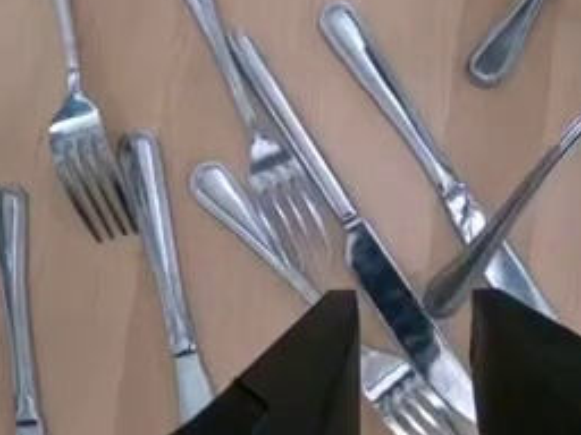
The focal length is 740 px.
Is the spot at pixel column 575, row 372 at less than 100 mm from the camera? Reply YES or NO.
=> YES
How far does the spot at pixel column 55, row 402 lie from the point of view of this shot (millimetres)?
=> It's roughly 367 mm from the lens.
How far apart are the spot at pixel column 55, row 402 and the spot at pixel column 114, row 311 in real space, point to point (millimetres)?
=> Roughly 52 mm.
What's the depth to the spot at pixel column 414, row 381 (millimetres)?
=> Maybe 354 mm.
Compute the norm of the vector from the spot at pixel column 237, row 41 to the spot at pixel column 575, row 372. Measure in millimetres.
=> Straight line: 318 mm.
